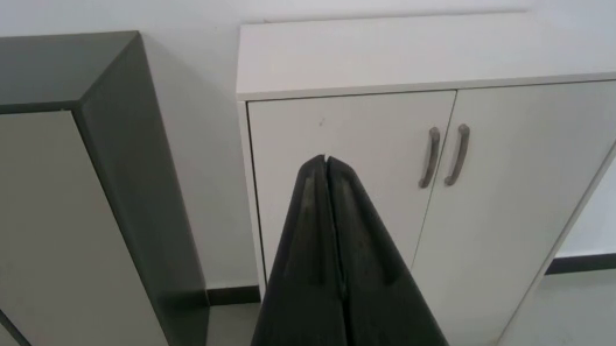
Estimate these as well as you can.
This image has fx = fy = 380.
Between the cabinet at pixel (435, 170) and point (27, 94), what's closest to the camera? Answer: Point (27, 94).
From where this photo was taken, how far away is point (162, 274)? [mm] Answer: 792 millimeters.
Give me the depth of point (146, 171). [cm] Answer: 72.7 centimeters.
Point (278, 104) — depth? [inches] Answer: 20.0 inches.
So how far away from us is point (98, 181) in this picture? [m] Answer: 0.552 meters.
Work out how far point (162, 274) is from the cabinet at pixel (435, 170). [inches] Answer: 23.0 inches.
